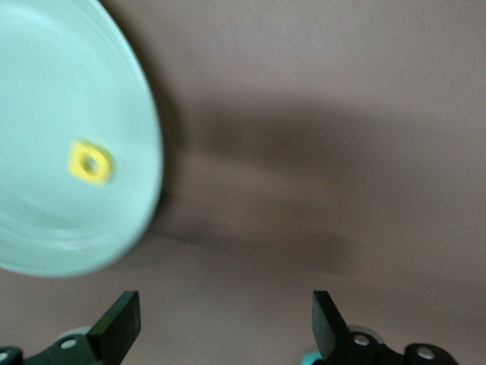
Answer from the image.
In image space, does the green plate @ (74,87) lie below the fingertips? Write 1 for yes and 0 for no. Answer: 0
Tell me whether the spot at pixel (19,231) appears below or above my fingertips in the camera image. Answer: above
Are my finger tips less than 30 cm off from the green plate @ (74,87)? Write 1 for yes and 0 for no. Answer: 1
